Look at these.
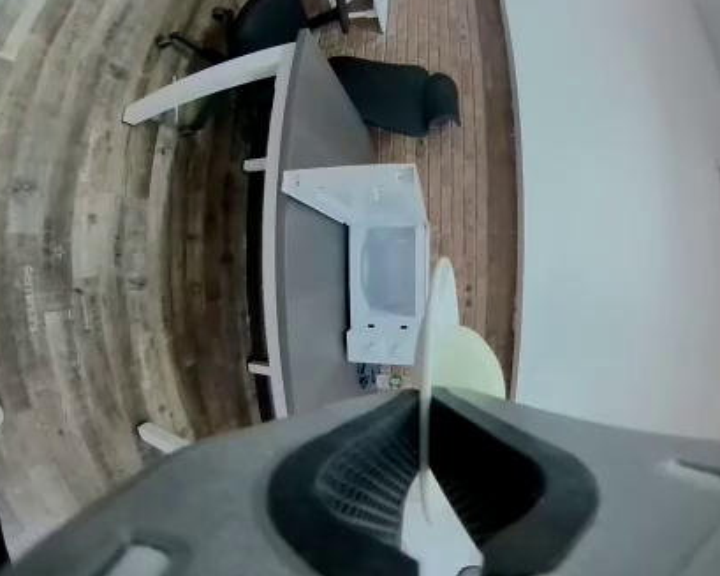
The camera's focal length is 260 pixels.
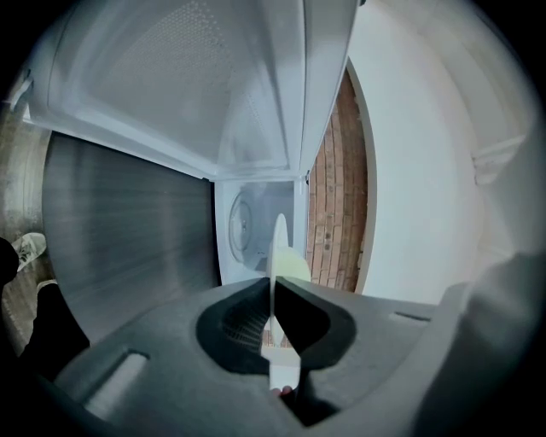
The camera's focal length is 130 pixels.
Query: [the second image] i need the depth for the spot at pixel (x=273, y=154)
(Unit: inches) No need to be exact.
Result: Around 7 inches
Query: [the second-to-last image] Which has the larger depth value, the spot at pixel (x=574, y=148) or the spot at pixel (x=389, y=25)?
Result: The spot at pixel (x=389, y=25)
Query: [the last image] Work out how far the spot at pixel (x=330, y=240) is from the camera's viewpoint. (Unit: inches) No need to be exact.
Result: Around 30 inches
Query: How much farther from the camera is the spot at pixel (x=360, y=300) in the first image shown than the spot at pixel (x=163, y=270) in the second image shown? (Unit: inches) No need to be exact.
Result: 27 inches
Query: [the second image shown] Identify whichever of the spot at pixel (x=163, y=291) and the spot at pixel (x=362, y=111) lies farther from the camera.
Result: The spot at pixel (x=362, y=111)
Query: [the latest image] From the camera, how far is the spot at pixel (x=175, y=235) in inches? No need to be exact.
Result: Around 9 inches
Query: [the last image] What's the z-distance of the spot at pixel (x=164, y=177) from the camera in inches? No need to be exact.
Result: Around 7 inches
